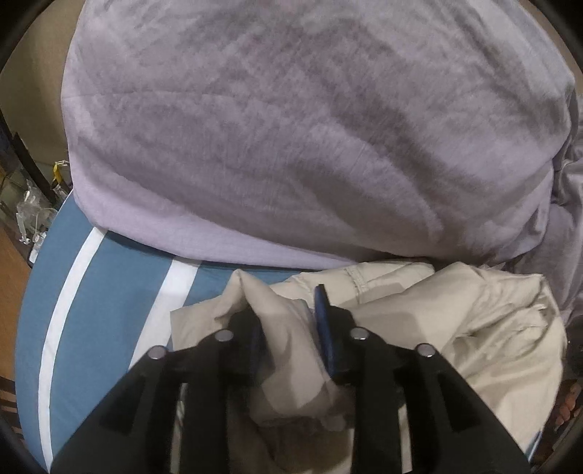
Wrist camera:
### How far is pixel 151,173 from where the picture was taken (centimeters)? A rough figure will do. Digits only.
15

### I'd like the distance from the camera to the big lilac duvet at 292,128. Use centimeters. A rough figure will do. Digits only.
11

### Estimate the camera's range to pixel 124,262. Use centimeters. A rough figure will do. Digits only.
19

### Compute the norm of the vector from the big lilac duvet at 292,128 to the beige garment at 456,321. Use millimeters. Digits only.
154

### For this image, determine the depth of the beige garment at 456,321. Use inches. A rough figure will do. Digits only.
4

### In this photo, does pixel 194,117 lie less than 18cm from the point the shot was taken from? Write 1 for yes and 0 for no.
1

